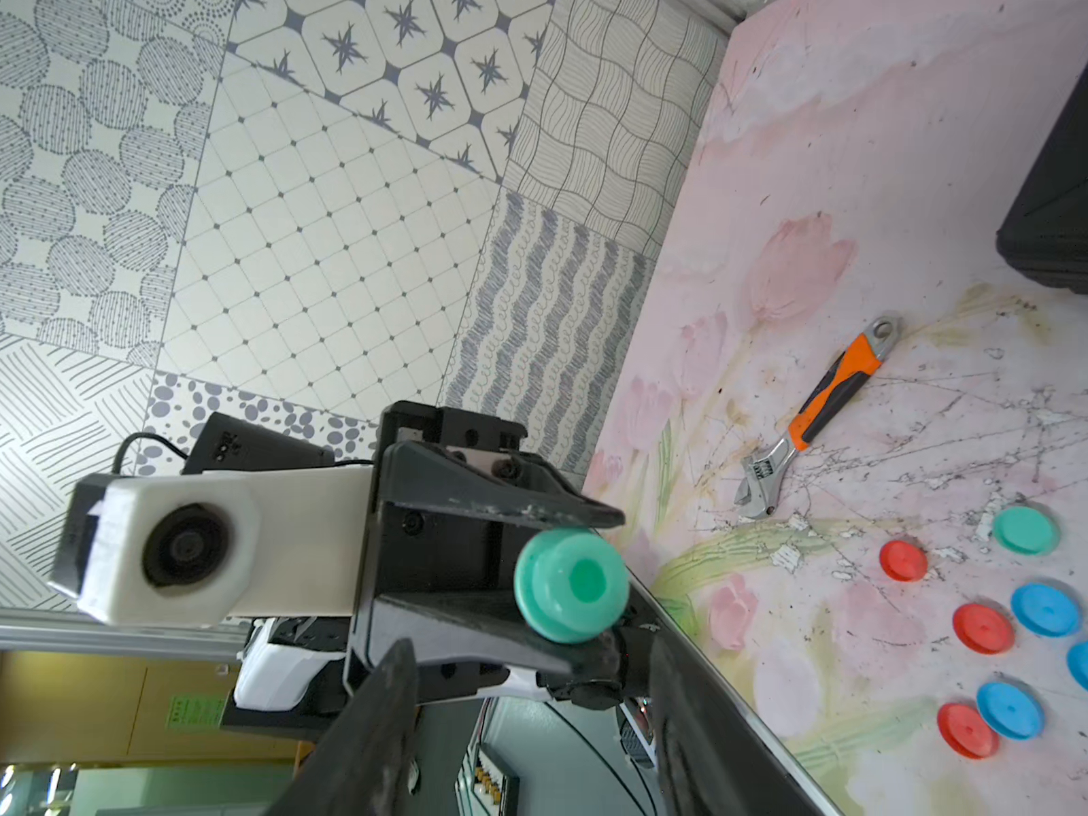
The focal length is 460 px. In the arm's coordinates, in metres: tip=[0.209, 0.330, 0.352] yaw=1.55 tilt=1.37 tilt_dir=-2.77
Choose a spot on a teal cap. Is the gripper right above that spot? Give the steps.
Teal cap: pixel (572, 573)
Where the gripper would land: (562, 663)
Error right in the image ≈ 0.013 m
Error up in the image ≈ 0.013 m
Image right, in the arm's axes = (cos(yaw), sin(yaw)) = (cos(1.55), sin(1.55)) = (0.021, 1.000)
Image up, in the arm's axes = (-sin(yaw), cos(yaw)) = (-1.000, 0.021)
Move = error right × image right + error up × image up = 0.013 × (0.021, 1.000) + 0.013 × (-1.000, 0.021) = (-0.013, 0.013) m
Goal = tip + move = (0.209, 0.330) + (-0.013, 0.013) = (0.196, 0.343) m
Length of the move = √((-0.013)² + 0.013²) = 0.018 m
Lined up (within 0.02 m)? 0.018 < 0.02, so yes
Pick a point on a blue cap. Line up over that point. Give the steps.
Blue cap: pixel (1007, 706)
Where the gripper would land: (562, 663)
Error right in the image ≈ -0.050 m (measured parallel to the ground, though from here the point appears right of the landing spot)
Error up in the image ≈ 0.016 m (measured parallel to the ground, though from here the point appears below the landing spot)
Image right, in the arm's axes = (cos(yaw), sin(yaw)) = (cos(1.55), sin(1.55)) = (0.021, 1.000)
Image up, in the arm's axes = (-sin(yaw), cos(yaw)) = (-1.000, 0.021)
Move = error right × image right + error up × image up = -0.050 × (0.021, 1.000) + 0.016 × (-1.000, 0.021) = (-0.017, -0.050) m
Goal = tip + move = (0.209, 0.330) + (-0.017, -0.050) = (0.192, 0.280) m
Length of the move = √((-0.017)² + (-0.050)²) = 0.053 m
Lined up to begin with (within 0.02 m)? 0.053 ≥ 0.02, so no
